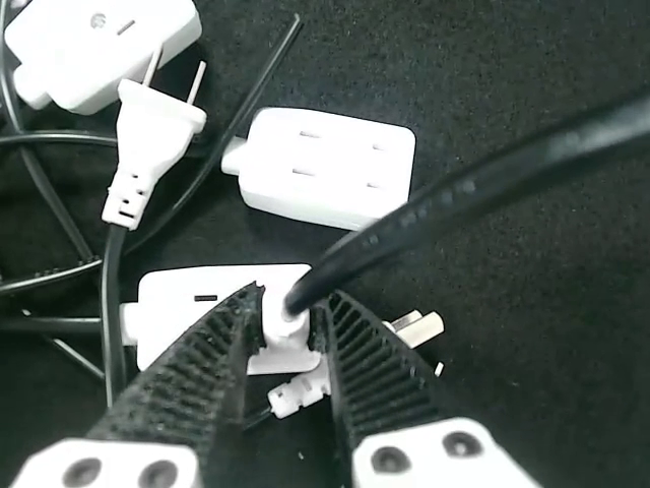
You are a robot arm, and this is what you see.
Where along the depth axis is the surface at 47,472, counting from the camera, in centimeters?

7.0 cm

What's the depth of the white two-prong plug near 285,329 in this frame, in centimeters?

11.7 cm

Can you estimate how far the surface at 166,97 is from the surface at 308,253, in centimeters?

5.9 cm

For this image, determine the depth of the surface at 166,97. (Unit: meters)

0.122 m

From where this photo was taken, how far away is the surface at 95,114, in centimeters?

14.0 cm

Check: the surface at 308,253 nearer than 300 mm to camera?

Yes

